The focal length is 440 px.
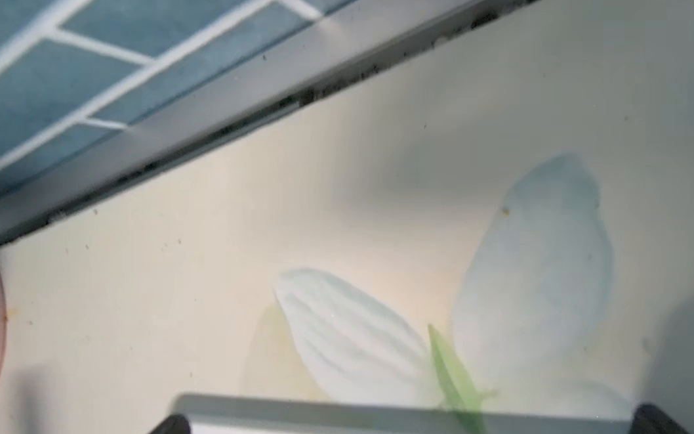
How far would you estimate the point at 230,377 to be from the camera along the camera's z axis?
169 millimetres

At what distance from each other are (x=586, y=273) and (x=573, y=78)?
4.6cm

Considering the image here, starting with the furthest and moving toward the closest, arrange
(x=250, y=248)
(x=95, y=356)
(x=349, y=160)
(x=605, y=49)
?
(x=95, y=356) → (x=250, y=248) → (x=349, y=160) → (x=605, y=49)

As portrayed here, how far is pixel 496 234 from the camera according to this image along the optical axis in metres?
0.115

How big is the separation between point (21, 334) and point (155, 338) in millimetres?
104

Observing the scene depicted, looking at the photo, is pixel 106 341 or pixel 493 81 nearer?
pixel 493 81

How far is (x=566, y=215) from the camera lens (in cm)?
10.5

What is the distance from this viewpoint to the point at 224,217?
0.572ft

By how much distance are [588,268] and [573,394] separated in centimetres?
2.8

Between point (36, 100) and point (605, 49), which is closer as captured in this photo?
point (605, 49)

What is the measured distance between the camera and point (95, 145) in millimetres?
233

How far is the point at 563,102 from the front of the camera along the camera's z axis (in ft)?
0.348

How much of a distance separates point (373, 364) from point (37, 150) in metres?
0.200

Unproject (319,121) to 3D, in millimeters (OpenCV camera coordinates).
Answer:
(-8, -31, 150)

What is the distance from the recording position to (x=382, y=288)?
13.5cm

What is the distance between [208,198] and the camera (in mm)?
180

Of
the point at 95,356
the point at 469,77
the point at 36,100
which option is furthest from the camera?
the point at 95,356

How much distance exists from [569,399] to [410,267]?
0.166 ft

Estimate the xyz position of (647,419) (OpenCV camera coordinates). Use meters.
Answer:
(0.061, 0.038, 0.086)

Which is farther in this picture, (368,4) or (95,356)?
(95,356)

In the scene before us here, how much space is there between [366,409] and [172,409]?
3.50 inches

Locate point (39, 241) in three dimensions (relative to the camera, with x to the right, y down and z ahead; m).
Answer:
(-0.152, 0.010, 0.244)

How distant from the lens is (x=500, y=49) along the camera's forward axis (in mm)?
117
